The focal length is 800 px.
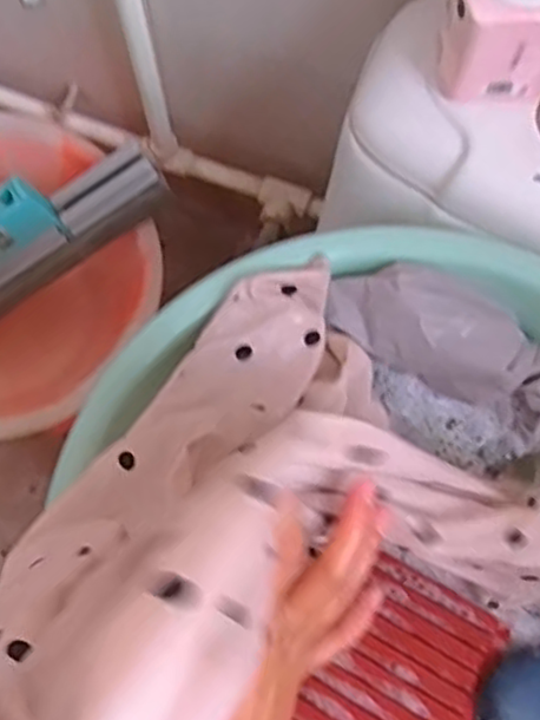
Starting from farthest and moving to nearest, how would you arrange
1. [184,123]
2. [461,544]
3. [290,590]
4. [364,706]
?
1. [184,123]
2. [364,706]
3. [461,544]
4. [290,590]

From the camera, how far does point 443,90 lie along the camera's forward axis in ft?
1.94

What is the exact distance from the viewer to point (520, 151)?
58.2cm

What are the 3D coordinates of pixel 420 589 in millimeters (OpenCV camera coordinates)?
(108, 166, 578)

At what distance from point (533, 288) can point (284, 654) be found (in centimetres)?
33.0

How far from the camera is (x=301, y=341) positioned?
559mm

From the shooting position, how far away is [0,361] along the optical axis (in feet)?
3.28

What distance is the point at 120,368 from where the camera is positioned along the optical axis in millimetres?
571

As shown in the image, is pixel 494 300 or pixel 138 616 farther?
pixel 494 300

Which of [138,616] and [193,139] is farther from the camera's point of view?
[193,139]

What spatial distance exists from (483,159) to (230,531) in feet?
1.37

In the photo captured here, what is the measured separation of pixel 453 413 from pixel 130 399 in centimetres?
24.7

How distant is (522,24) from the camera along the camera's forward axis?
51.2 centimetres

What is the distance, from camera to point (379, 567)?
576 mm

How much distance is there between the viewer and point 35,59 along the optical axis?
3.507ft

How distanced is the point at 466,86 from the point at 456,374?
20.3 centimetres

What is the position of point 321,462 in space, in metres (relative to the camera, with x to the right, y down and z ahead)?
(0.025, 0.051, 0.398)

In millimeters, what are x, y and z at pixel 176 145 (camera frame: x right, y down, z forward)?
(-118, -268, 997)

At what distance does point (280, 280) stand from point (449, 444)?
0.18 meters

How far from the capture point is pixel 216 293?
0.57 m

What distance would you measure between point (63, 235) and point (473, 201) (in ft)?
1.49

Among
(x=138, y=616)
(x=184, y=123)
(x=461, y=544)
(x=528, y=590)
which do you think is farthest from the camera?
(x=184, y=123)

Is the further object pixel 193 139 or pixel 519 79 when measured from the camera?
pixel 193 139
